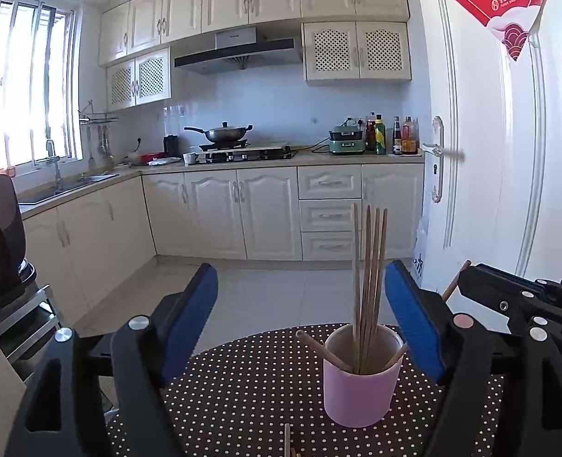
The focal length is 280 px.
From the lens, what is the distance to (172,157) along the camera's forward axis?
2.174 m

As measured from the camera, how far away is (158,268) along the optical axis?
195.4cm

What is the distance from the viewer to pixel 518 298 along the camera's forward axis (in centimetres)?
8.9

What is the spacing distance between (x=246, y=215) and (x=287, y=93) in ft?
3.094

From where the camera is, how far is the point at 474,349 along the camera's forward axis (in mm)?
63

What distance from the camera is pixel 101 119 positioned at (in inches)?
75.54

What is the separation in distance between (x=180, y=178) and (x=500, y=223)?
179.5 centimetres

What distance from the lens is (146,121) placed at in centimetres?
220.5

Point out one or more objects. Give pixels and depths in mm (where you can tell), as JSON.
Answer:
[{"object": "table", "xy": [230, 405], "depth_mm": 290}, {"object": "pink cup", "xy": [361, 373]}]

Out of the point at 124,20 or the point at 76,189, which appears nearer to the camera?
the point at 76,189

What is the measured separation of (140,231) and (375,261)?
1.947 m

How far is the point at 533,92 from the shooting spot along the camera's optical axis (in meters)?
0.269

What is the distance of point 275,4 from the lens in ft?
4.623

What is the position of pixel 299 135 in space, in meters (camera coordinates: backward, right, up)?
(-2.025, 0.131, 0.685)

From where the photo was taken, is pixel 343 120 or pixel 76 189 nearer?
pixel 76 189

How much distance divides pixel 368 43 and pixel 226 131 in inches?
44.75

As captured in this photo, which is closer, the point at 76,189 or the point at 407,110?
the point at 76,189

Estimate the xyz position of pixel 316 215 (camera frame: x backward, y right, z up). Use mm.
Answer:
(-1735, 215, 79)
